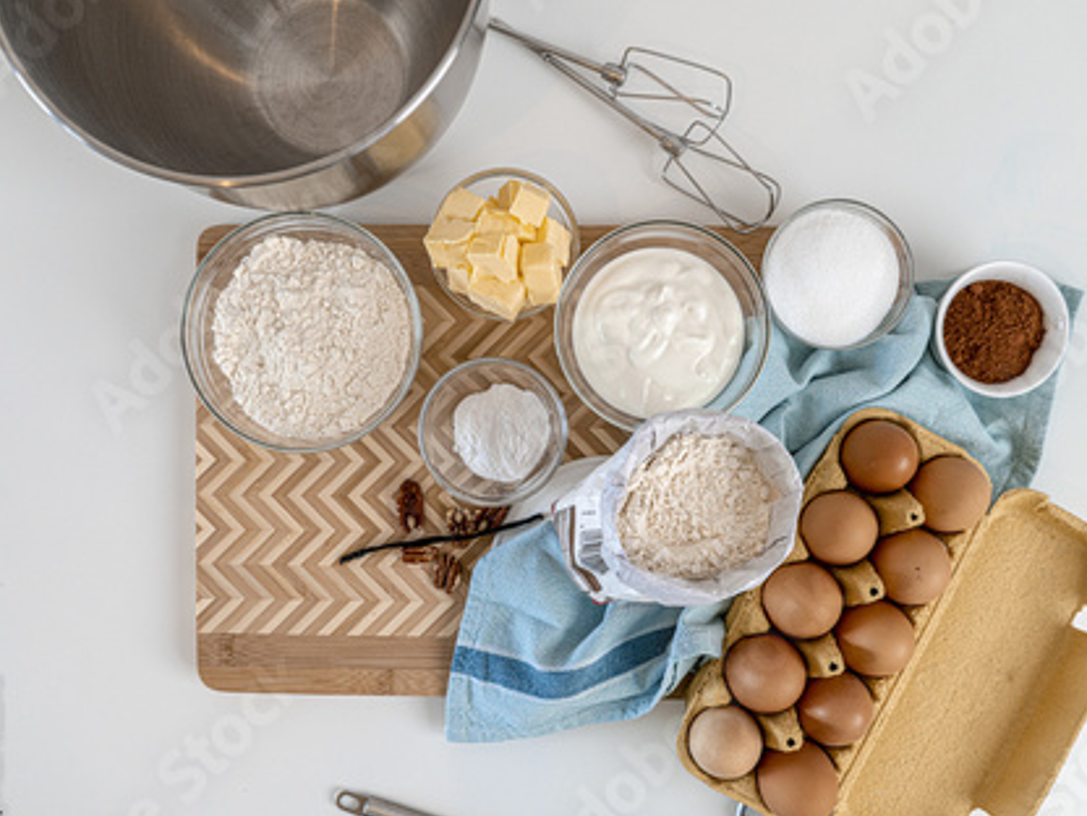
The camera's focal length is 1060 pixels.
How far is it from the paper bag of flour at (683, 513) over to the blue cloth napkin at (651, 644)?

5.9 inches.

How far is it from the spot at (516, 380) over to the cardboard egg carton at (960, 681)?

13.0 inches.

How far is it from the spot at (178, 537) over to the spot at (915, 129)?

21.4 inches.

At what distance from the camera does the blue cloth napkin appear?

25.6 inches.

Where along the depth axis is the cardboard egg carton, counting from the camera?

25.8 inches.

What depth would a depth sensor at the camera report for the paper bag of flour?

20.8 inches.

